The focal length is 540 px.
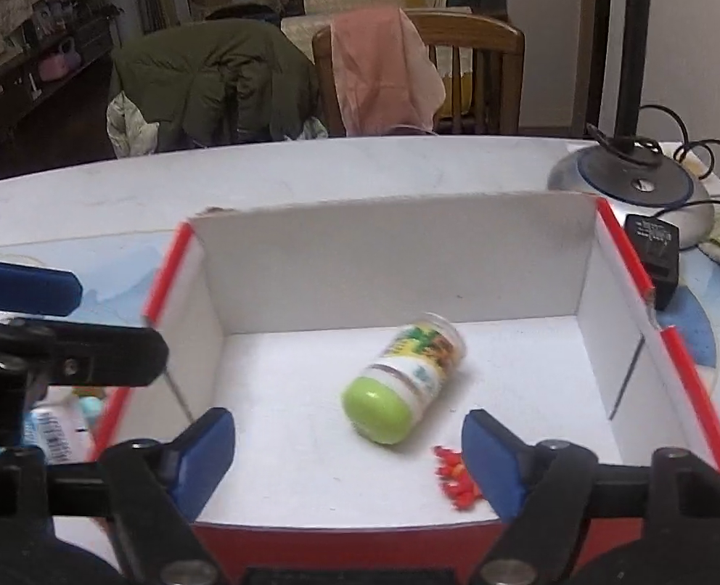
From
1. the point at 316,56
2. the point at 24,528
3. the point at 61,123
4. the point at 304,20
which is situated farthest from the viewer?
the point at 61,123

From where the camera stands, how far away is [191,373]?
1.098 ft

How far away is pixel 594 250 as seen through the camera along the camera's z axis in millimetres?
348

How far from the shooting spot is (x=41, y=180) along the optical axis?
2.252 ft

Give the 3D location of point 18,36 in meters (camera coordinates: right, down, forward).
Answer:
(-2.487, -1.873, 3.051)

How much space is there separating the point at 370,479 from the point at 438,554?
12.0cm

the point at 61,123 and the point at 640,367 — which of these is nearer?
the point at 640,367

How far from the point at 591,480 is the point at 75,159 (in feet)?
10.482

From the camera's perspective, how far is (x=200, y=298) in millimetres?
362

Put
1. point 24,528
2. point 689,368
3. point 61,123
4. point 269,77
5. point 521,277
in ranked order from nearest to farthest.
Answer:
point 24,528, point 689,368, point 521,277, point 269,77, point 61,123

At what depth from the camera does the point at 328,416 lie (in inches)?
13.82

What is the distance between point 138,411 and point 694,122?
2.678 ft

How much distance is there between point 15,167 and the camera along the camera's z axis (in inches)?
107.57

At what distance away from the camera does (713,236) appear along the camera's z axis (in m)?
0.446

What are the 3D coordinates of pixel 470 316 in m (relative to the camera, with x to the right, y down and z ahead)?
(0.083, 0.018, 0.400)

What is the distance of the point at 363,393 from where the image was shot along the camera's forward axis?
31.6 cm

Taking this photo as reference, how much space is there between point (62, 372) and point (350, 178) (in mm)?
481

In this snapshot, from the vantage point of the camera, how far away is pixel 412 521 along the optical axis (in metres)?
0.291

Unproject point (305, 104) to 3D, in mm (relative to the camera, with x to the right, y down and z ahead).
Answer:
(-129, -446, 1227)

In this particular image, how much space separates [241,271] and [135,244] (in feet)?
0.723

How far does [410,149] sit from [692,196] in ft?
1.073

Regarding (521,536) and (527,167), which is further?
(527,167)

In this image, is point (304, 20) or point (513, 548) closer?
point (513, 548)
